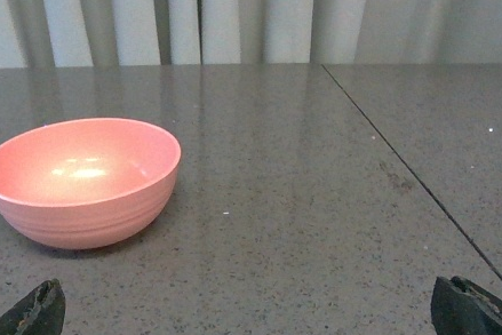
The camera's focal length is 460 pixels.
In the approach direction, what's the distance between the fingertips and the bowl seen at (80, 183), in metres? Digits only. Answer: 0.252
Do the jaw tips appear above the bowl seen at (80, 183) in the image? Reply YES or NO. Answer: NO
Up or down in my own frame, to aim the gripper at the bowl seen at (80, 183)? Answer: down
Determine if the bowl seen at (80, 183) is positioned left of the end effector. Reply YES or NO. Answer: YES
